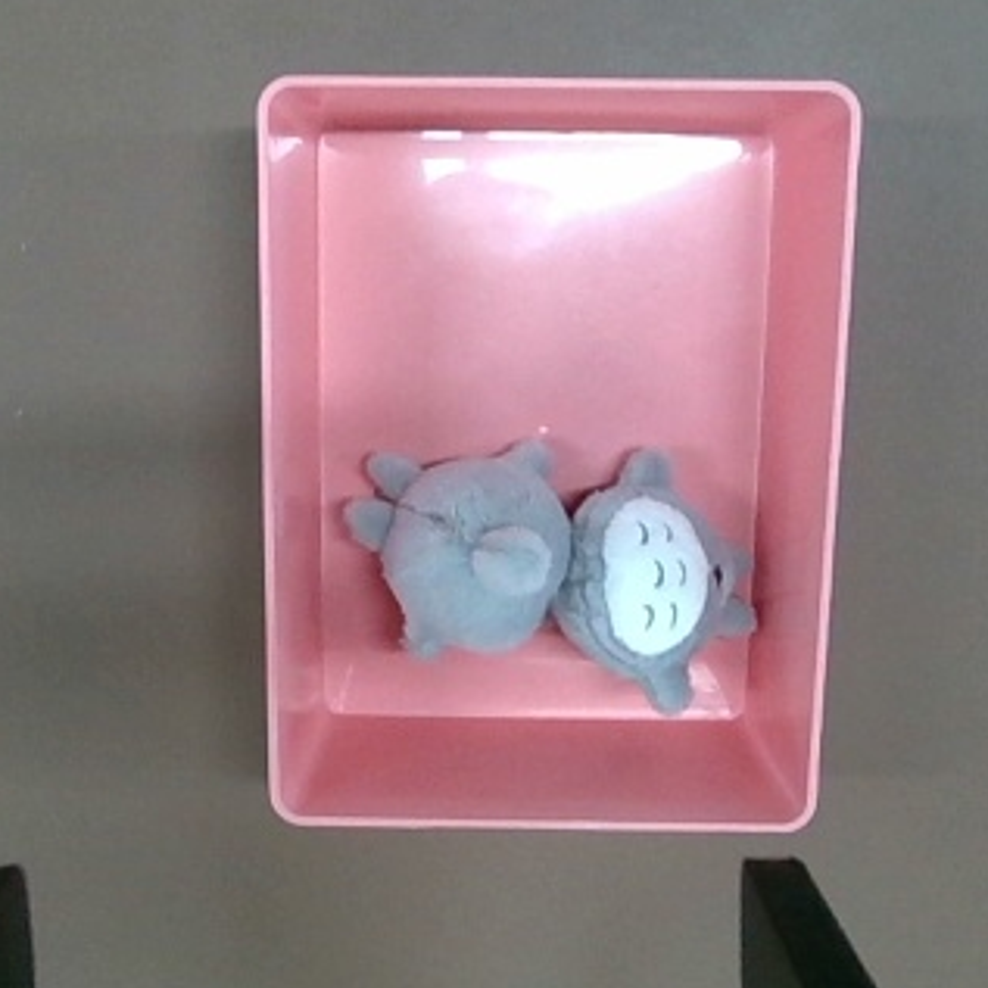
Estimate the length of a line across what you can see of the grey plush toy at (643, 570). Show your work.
True span ≈ 8.6 cm
Edges: (576, 511), (716, 635)
Apparent span = √((716 − 576)² + (635 − 511)²) = 187 px
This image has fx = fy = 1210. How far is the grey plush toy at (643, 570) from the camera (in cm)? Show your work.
Distance from the camera = focal length × true span / apparent span = 1210 × 8.6 / 187 = 55.6 cm
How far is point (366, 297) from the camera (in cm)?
59.2
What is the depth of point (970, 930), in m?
0.65
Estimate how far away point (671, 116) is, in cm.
53.9
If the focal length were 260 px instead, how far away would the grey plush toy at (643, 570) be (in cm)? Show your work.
Distance from the camera = focal length × true span / apparent span = 260 × 8.6 / 187 = 12.0 cm
